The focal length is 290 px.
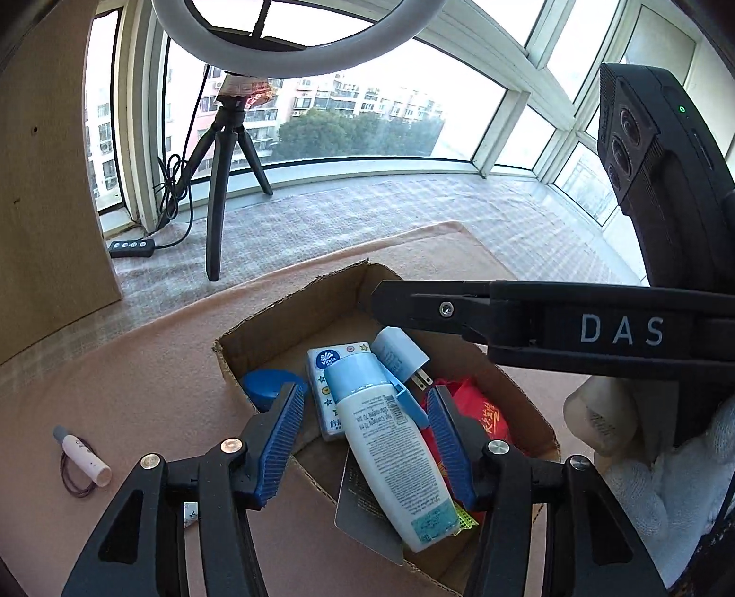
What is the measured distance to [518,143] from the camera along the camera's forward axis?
36.28 inches

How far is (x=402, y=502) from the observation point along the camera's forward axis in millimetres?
137

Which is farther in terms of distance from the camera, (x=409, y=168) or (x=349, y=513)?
(x=409, y=168)

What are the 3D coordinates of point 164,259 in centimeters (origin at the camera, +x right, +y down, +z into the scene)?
(-23.8, -4.9, 28.0)

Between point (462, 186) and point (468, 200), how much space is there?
8.1cm

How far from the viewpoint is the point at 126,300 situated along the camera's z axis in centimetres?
23.1

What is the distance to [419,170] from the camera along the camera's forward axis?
2.076 ft

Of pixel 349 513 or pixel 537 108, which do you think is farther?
pixel 537 108

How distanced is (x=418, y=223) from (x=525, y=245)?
0.924ft

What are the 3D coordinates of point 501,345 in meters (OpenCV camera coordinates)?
(0.035, 0.012, 0.069)

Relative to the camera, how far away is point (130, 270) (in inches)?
9.88

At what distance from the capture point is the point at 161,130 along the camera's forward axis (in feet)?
0.79

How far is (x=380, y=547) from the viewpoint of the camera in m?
0.11

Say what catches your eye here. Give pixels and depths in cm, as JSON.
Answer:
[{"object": "pink mat", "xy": [151, 368], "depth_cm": 20.0}, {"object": "cardboard box", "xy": [288, 316], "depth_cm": 22.6}]

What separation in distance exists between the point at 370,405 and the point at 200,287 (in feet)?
0.71

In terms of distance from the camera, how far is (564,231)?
0.79 m

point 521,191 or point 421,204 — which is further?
point 521,191

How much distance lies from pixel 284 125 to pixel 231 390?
0.41 meters
